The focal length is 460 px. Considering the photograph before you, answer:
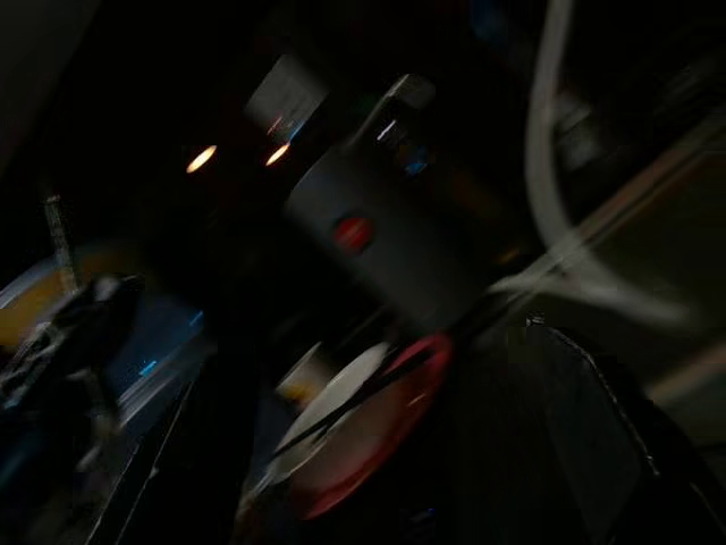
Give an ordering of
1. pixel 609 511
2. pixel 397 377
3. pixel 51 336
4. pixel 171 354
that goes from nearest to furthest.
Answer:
1. pixel 609 511
2. pixel 51 336
3. pixel 397 377
4. pixel 171 354

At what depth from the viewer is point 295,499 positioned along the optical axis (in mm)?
362

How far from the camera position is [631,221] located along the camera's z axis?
1.509 ft

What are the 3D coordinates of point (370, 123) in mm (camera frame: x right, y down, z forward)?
(5, -150, 497)

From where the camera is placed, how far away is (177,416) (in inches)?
3.02

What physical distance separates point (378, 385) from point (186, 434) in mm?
280

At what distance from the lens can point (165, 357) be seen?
59.5 cm

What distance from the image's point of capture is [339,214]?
50.8 cm

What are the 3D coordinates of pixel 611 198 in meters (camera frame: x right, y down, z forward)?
(0.264, -0.067, 0.486)

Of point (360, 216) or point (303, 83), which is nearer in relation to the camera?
point (360, 216)

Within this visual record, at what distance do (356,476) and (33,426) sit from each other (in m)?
0.210

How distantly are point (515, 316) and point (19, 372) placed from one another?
1.386 feet

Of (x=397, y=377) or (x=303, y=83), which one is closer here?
(x=397, y=377)

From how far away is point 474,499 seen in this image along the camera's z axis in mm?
254

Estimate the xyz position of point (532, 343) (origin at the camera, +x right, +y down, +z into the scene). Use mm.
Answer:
(36, 18, 98)

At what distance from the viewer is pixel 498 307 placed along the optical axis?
50.9 cm

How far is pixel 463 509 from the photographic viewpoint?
0.828ft

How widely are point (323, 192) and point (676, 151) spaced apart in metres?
0.367

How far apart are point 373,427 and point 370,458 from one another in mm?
23

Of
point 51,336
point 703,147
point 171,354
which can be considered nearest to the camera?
point 51,336

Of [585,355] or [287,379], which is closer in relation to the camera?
[585,355]

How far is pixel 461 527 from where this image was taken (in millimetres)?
239

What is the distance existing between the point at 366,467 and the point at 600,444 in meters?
0.286
